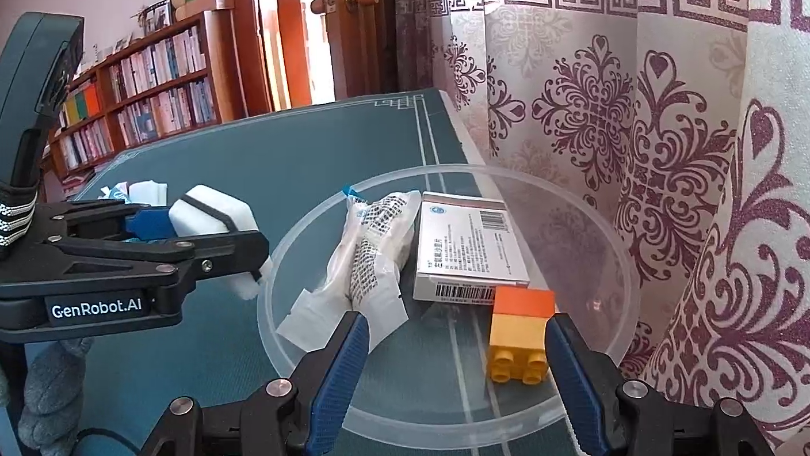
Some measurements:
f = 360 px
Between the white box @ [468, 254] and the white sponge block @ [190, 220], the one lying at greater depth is the white box.
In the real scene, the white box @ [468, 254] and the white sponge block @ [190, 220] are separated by 16cm, point to point.
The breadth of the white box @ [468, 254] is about 6cm.
